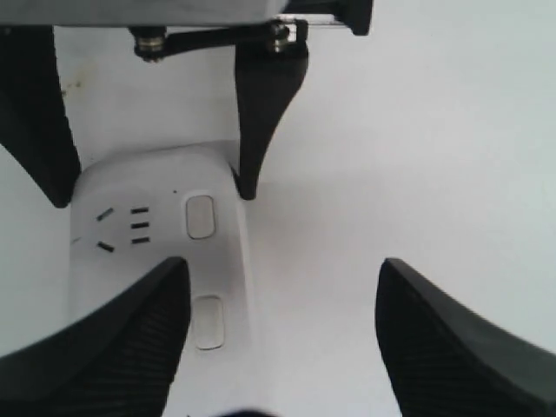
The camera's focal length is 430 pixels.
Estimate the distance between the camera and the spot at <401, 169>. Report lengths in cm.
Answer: 20.9 cm
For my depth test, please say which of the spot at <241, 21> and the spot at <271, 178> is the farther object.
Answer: the spot at <271, 178>
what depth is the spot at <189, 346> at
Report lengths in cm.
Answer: 16.3 cm
